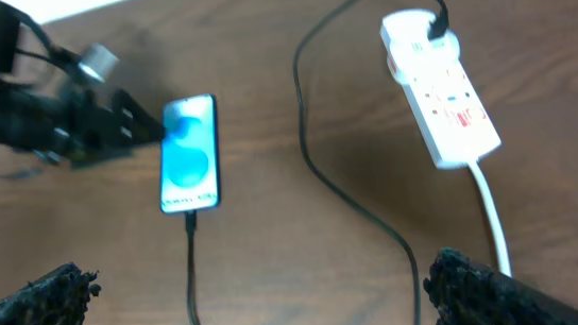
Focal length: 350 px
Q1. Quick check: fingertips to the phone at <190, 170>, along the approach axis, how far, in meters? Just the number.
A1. 0.315

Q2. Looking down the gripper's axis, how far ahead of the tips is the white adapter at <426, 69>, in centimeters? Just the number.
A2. 30.6

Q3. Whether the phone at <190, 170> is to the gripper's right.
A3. No.

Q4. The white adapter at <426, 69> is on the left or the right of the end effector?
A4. right

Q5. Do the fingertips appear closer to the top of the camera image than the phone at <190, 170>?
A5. No.

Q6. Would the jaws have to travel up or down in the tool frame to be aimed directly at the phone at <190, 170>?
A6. down

